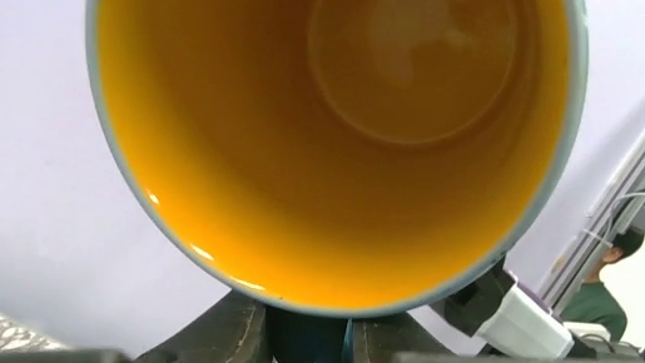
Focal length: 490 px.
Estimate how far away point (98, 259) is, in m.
0.70
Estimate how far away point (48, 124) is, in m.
0.66
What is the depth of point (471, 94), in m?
0.17
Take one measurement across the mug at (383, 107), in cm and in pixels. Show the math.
Real span ~ 8.7 cm
Edge pixels: (97, 107), (581, 107)
Apparent span = 581 - 97 = 484 px
